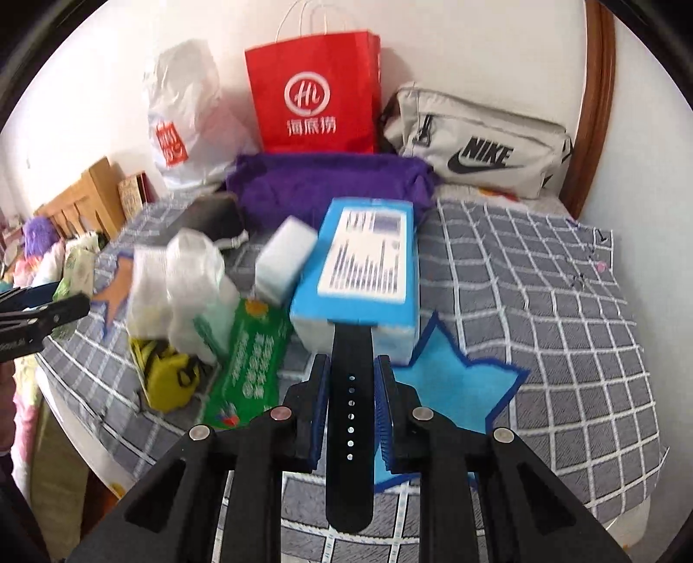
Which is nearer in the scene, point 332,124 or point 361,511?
point 361,511

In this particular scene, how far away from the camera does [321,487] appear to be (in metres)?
0.150

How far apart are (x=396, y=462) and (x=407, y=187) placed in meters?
0.396

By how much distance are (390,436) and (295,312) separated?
0.423 ft

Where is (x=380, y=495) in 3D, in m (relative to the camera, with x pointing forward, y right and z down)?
(0.141, 0.019, 0.134)

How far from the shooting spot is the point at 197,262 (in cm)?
20.1

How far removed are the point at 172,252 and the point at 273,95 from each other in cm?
37.3

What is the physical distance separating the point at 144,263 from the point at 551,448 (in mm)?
396

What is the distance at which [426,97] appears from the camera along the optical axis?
35.1 centimetres

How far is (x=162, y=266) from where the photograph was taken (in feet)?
0.652

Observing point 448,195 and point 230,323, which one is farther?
point 448,195

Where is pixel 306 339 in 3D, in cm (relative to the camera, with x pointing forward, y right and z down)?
(20.5, -3.5, 3.5)

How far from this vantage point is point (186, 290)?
0.478 feet

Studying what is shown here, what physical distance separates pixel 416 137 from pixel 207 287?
0.421 metres

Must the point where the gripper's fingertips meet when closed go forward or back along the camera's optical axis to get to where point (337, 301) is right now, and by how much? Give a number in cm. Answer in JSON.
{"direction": "forward", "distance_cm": 5.8}

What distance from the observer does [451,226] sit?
33.3 centimetres

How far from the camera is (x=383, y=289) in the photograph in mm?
192

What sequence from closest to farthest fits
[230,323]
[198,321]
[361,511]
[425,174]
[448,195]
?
[361,511]
[198,321]
[230,323]
[425,174]
[448,195]

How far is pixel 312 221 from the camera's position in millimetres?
315

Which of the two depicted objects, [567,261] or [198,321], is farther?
[567,261]

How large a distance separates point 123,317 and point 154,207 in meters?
0.320

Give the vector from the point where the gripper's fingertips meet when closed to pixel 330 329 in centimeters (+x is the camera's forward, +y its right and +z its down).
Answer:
(5.9, -1.6, -1.2)

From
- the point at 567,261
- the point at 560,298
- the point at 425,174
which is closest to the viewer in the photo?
the point at 560,298

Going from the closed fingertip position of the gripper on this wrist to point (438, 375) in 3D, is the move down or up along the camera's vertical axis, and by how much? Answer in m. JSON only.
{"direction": "down", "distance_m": 0.029}

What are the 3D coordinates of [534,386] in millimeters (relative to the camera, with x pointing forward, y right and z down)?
(181, 157, 79)

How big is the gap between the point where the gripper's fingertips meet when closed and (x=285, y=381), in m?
0.099

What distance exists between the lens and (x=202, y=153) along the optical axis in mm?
402
